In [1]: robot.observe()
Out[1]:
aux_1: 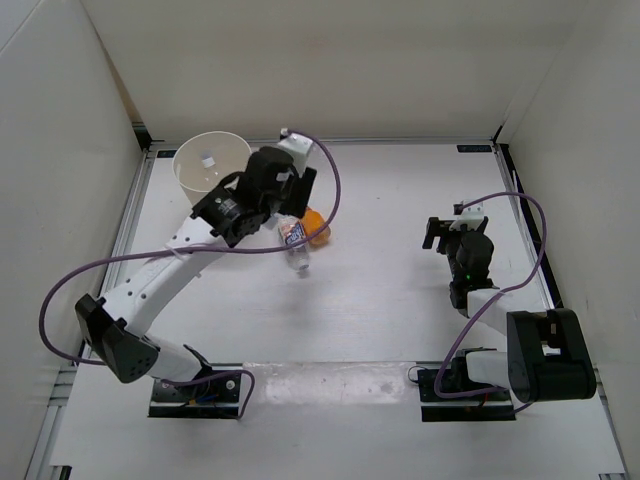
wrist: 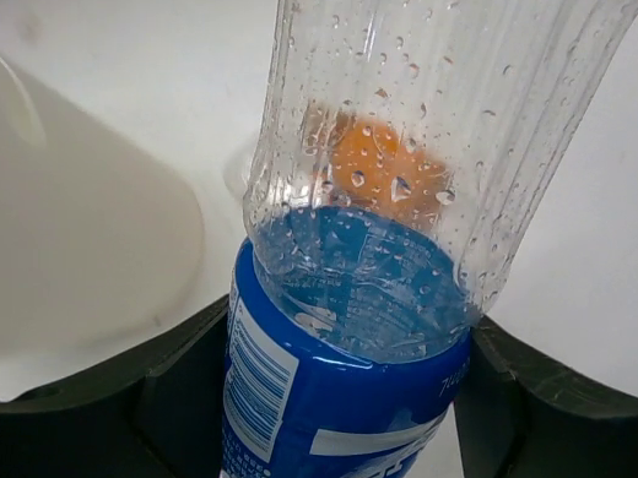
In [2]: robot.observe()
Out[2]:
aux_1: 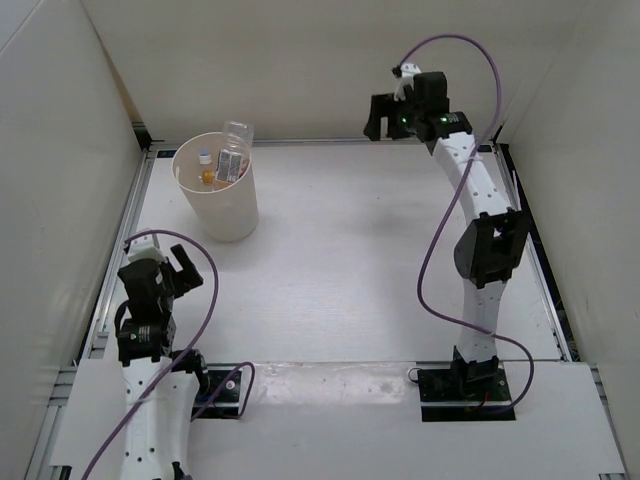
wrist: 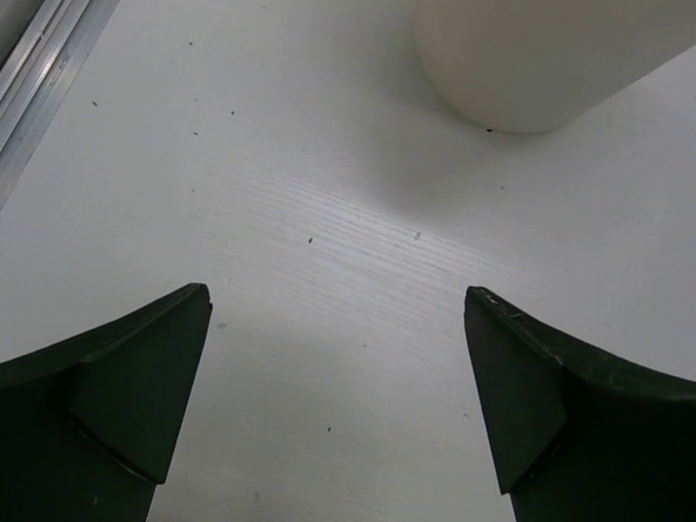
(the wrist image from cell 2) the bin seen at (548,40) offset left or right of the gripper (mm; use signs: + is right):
107
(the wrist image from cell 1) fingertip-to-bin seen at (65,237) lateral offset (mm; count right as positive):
-139
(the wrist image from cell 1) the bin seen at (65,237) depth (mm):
232
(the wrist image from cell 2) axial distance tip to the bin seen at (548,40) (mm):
151
